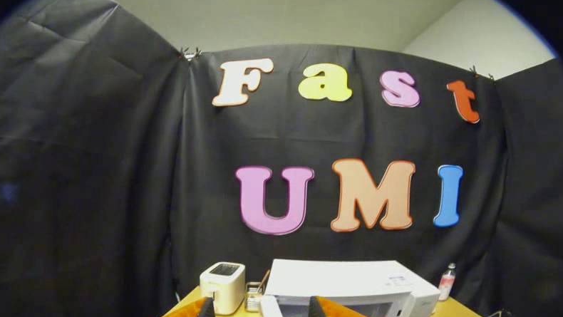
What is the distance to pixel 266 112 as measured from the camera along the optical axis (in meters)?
0.970

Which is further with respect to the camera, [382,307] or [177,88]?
[177,88]

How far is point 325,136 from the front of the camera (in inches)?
36.43

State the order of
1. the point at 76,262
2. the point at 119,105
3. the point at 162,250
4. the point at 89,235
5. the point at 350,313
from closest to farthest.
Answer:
1. the point at 350,313
2. the point at 76,262
3. the point at 89,235
4. the point at 119,105
5. the point at 162,250

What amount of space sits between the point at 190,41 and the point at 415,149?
4.867 ft

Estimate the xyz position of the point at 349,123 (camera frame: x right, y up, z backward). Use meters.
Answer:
(0.289, 0.176, -0.938)

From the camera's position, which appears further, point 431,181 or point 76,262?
point 431,181

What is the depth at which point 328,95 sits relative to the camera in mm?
972

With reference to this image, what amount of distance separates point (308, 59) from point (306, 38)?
506 millimetres

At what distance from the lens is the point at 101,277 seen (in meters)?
0.447

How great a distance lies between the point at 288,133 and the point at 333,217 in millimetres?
421

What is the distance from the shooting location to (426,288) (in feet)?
1.193

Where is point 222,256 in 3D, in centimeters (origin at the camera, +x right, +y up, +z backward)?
(-24.4, -46.1, -84.4)

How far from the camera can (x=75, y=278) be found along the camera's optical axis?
0.350 meters

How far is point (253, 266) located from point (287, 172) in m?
0.463

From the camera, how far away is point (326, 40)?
1.373 meters

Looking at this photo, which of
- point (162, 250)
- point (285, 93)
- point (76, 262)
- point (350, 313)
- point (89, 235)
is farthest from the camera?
point (285, 93)

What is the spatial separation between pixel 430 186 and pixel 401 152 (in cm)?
20.6

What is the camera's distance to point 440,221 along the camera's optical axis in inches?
30.56

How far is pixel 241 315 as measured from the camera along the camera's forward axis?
0.566 meters

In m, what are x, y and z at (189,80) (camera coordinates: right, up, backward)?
(-0.449, 0.468, -1.037)

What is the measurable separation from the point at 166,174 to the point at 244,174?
0.341 metres

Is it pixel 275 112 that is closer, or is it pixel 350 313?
pixel 350 313
